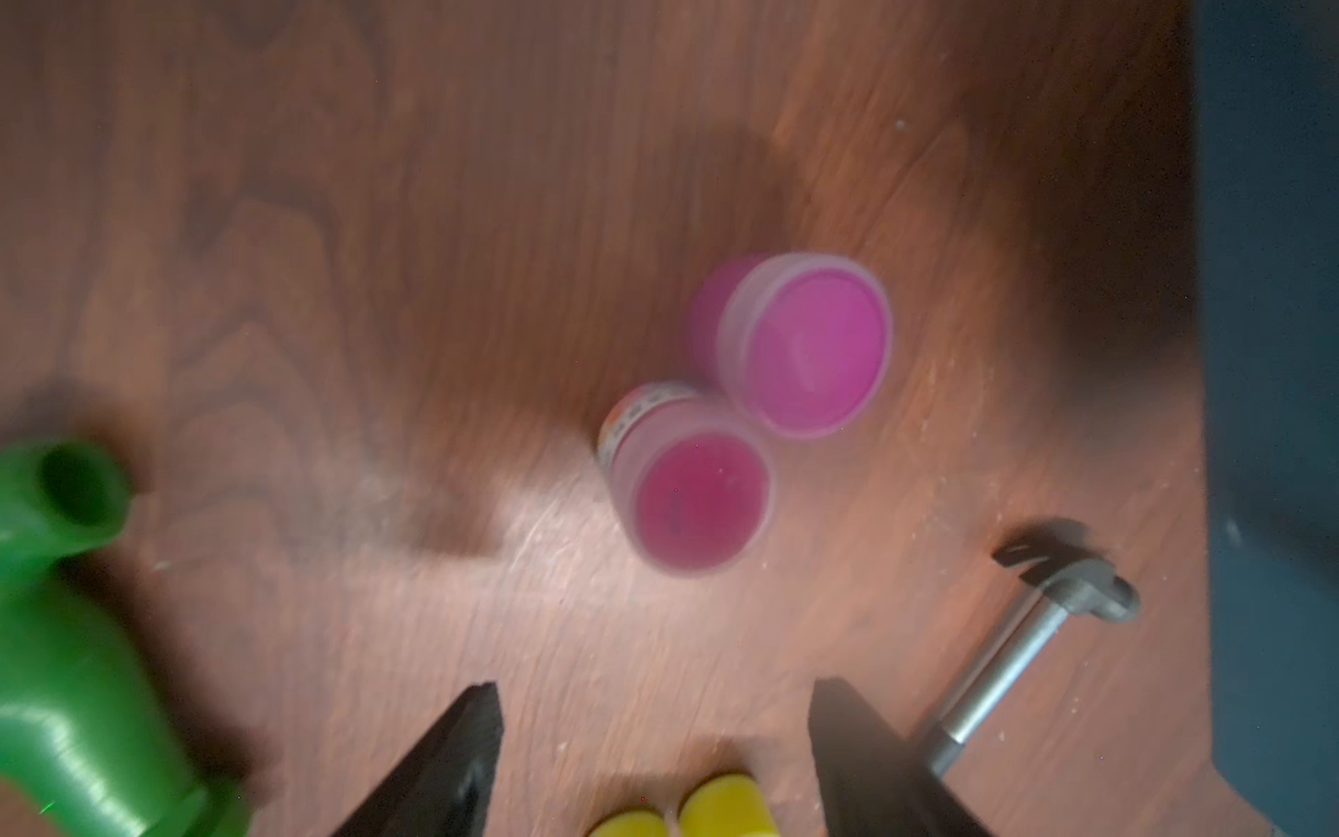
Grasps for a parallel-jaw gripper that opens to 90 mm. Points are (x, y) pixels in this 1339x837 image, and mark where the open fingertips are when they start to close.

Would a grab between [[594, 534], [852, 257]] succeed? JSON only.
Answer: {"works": true}

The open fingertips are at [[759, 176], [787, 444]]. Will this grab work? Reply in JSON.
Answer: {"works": true}

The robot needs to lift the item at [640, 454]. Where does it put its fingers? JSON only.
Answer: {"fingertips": [[630, 320], [783, 452]]}

